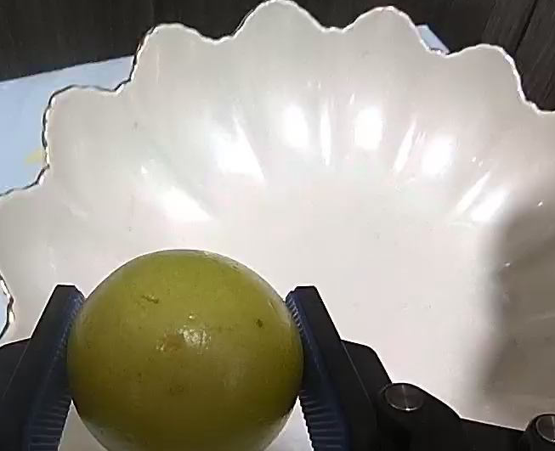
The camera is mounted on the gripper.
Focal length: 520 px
Q1. i need the depth for the point at x=429, y=276
[metres] Roughly is fine.
A1. 0.25

Q2. Estimate how far from the lens the point at x=21, y=436 is. [metres] Roughly is fine.
A2. 0.06

Q3. Compared with the point at x=63, y=197, is the point at x=466, y=153 farther from the camera? True or false?
A3. True.

Q4. depth from camera for the point at x=26, y=117
[metres] Roughly is fine.
A4. 0.28

